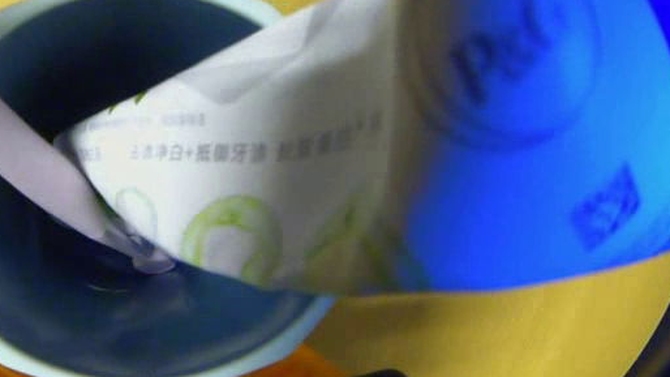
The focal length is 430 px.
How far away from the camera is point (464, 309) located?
0.226 m

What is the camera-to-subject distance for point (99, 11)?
2.21 inches

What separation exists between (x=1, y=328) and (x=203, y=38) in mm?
70

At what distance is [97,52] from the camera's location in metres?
0.071

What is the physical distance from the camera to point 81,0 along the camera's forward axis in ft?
0.167

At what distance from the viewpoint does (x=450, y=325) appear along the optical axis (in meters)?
0.222

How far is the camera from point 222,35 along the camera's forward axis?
0.068 meters

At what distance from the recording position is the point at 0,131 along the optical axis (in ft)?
0.146

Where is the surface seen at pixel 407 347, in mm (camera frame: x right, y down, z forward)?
(49, 97, 214)

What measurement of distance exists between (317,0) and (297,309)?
0.206 metres

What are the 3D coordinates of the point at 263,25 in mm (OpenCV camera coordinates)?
(-10, -29, 62)

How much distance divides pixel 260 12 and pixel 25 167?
0.048m

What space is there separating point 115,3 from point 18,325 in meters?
0.069

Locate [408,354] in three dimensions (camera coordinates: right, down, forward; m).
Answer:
(0.051, 0.101, 0.214)

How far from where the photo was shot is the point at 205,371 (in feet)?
0.197

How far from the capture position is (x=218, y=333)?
2.87 inches
